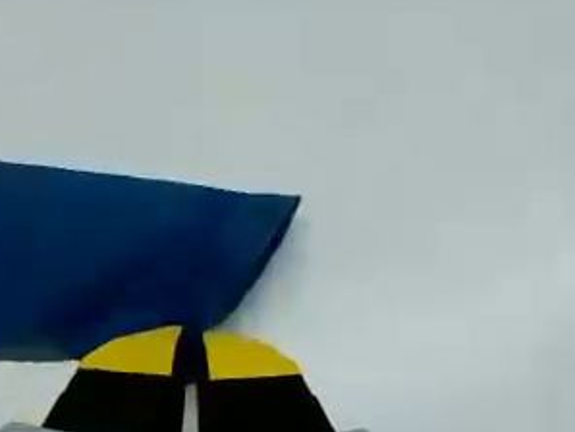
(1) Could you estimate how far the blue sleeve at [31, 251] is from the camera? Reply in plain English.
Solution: Estimated at 158 millimetres.
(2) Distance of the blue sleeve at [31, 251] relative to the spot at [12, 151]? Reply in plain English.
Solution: I'd say 87 millimetres.
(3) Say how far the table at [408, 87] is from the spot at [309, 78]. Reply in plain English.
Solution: roughly 64 millimetres
